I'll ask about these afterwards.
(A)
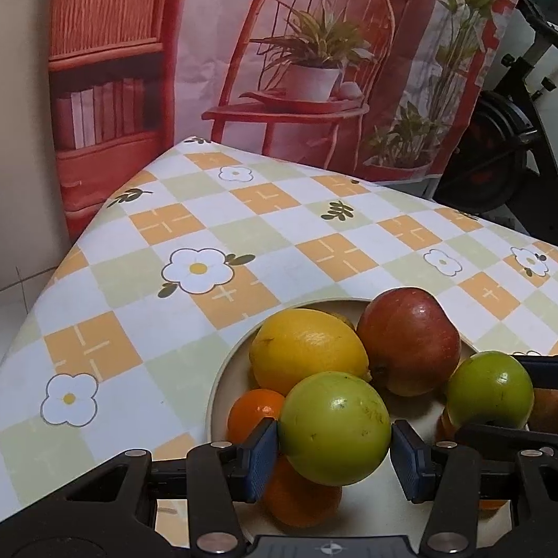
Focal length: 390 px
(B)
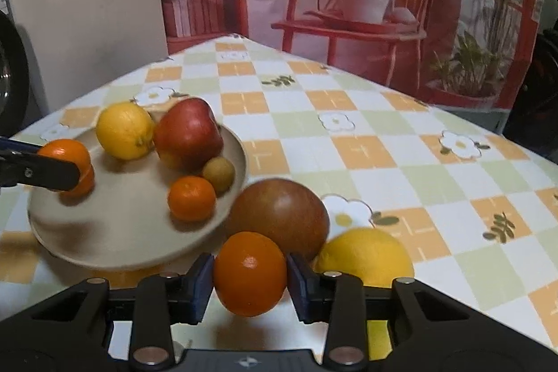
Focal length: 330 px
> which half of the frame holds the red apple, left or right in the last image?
Left.
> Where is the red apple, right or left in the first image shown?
Right.
